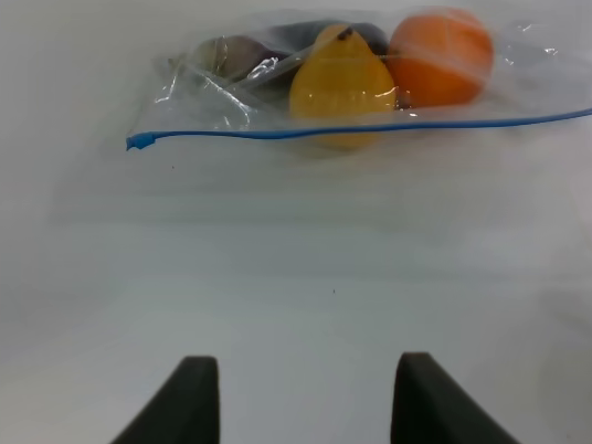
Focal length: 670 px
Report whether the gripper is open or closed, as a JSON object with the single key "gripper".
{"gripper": "open"}
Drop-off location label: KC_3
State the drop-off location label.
KC_3
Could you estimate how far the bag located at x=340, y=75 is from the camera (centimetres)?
The camera is separated from the bag located at x=340, y=75 by 44.1 cm.
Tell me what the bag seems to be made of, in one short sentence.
It seems to be made of clear, flexible plastic.
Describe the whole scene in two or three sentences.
A clear zip bag with a blue seal lies on a plain, pale surface, holding a yellow pear-shaped item, an orange round item and some darker items. Two dark gripper fingers reach in from the bottom edge, with empty surface between them and the bag.
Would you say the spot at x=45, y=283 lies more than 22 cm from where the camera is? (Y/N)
Y
